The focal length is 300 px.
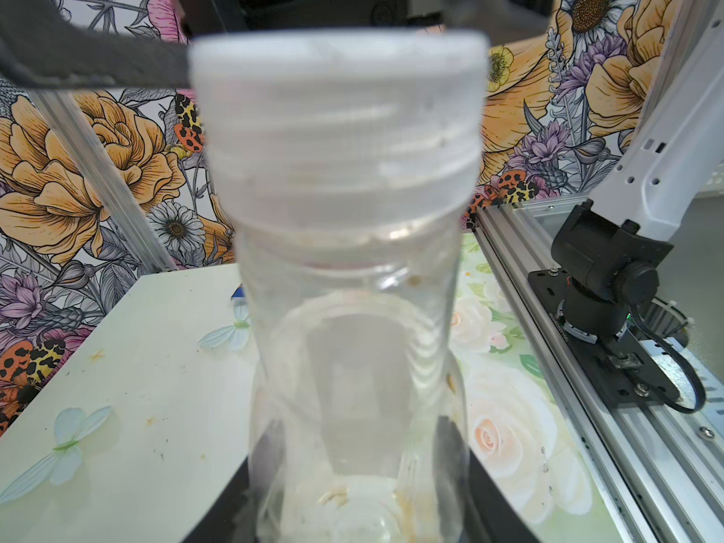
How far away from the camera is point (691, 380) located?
1.028ft

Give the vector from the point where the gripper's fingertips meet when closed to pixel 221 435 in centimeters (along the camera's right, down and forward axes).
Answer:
(-16.7, 13.4, 27.0)

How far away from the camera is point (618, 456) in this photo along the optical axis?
0.955ft

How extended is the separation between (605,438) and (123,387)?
1.976 ft

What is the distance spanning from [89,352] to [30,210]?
0.757 feet

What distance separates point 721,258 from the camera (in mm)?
442

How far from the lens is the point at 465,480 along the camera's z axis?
71 mm

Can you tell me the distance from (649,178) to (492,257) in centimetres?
27.0

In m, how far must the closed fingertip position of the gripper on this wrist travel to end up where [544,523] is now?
0.271

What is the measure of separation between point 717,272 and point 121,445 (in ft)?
2.683

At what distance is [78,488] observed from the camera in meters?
0.350

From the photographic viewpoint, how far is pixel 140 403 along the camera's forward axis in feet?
1.386

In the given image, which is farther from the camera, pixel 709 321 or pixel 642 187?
pixel 709 321

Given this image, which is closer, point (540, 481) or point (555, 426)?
point (540, 481)

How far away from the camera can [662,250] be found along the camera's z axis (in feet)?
0.917

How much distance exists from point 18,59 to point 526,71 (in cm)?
62.0

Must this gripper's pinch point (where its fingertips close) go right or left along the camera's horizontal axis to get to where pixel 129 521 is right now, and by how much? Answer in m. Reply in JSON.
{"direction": "left", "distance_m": 0.236}

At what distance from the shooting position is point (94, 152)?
56.7 centimetres

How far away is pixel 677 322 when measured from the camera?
0.372 meters

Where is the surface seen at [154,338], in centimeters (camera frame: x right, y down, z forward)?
(-34.7, 10.3, 51.4)

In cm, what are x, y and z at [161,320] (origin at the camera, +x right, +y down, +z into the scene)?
(-35.5, 8.0, 54.6)

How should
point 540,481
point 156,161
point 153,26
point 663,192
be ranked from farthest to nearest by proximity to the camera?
point 156,161 → point 153,26 → point 540,481 → point 663,192

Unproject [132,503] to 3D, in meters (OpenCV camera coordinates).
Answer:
(-0.242, 0.229, 0.329)

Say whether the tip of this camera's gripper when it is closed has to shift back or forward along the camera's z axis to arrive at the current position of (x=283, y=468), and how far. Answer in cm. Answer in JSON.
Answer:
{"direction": "back", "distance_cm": 3.9}

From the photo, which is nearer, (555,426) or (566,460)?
(566,460)

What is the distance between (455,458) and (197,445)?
38.8 cm

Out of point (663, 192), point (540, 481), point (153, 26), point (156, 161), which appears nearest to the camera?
point (663, 192)
